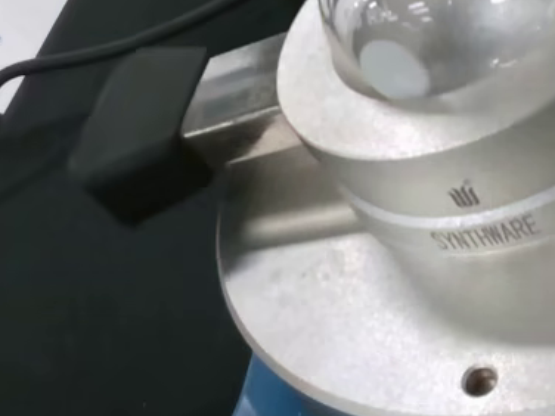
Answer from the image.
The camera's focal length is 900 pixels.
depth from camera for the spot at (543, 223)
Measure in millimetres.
Roughly 149 mm.
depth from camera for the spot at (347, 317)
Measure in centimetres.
Roughly 16.7 cm.
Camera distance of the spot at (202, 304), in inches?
Roughly 13.3 in.
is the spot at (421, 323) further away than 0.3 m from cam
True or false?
False.
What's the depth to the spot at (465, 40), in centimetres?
Roughly 14.5 cm.
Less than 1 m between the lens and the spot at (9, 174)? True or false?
True.
